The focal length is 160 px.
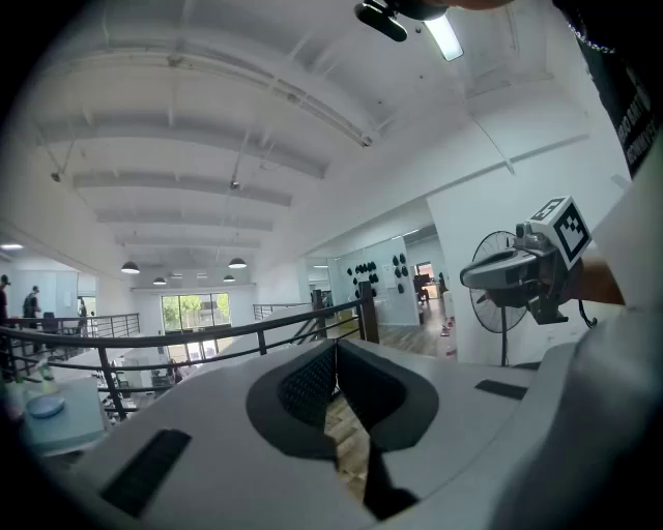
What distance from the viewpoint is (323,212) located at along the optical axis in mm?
3058

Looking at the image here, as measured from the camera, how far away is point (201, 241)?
14.933 ft

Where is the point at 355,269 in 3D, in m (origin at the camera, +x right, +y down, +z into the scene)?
(0.745, 0.202, 4.949)

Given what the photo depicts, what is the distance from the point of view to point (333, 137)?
7.211ft

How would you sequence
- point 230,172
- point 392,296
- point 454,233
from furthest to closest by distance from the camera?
point 392,296 → point 230,172 → point 454,233

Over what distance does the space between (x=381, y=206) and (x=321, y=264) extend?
3.470 m

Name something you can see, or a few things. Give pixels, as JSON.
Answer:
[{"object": "fan", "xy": [496, 300]}]

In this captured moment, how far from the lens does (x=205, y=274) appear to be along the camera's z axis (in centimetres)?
512.5

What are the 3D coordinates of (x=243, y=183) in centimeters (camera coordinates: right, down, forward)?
(-198.9, -179.6, 302.2)

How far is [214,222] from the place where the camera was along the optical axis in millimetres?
3938

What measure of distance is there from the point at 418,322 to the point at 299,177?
4428 mm

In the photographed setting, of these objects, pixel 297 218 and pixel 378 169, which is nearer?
pixel 378 169

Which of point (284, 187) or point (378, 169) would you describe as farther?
point (284, 187)

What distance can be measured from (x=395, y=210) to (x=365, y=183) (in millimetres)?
675

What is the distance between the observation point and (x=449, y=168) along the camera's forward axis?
1.359 metres

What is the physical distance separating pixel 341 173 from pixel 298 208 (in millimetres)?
1542

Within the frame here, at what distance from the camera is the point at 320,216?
314.3 cm

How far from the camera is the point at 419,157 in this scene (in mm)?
1608
